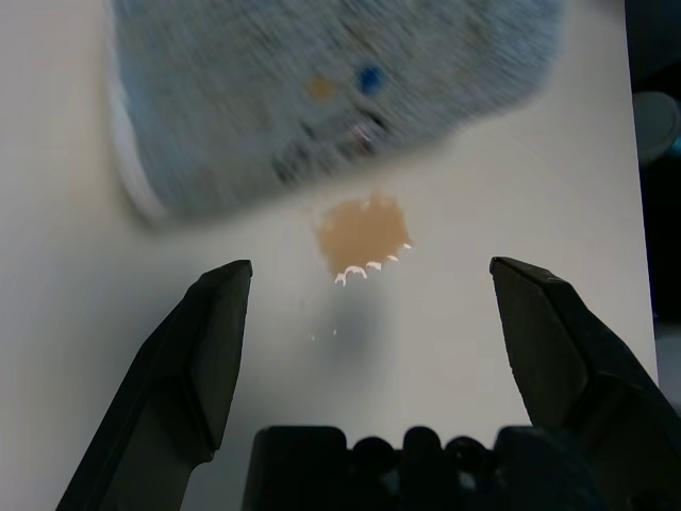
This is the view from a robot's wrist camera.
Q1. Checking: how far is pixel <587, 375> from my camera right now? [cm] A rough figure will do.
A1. 7 cm from the camera.

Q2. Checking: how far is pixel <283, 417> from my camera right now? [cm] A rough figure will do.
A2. 16 cm from the camera.

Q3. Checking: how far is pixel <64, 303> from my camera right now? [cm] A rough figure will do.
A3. 15 cm from the camera.

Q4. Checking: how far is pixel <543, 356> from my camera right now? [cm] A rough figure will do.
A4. 9 cm from the camera.

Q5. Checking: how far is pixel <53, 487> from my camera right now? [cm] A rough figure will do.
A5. 14 cm from the camera.

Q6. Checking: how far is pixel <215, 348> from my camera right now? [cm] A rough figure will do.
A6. 9 cm from the camera.

